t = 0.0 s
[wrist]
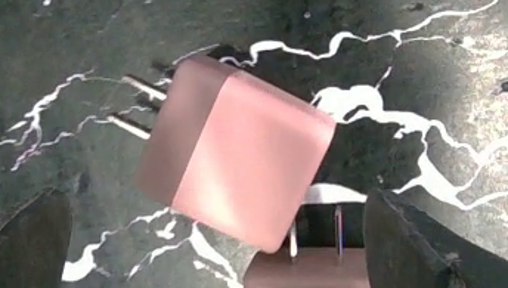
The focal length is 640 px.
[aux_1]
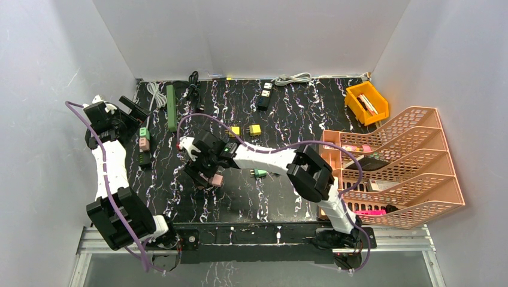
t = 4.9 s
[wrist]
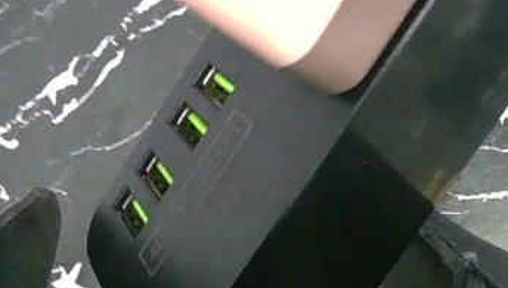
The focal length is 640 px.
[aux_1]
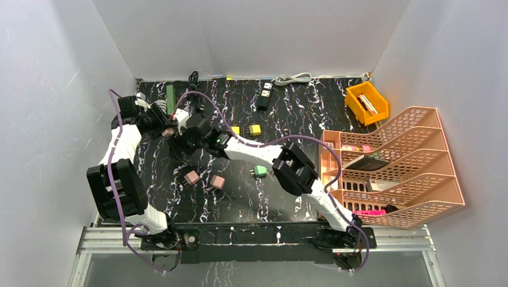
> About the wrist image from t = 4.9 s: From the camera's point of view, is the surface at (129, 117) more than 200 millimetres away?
yep
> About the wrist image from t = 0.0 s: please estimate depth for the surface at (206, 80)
167 millimetres
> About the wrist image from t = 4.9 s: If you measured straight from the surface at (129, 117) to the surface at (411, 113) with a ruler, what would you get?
184 millimetres
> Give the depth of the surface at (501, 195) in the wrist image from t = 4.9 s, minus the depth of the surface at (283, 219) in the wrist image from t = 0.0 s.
50 millimetres
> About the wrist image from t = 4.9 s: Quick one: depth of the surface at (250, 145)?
111 millimetres
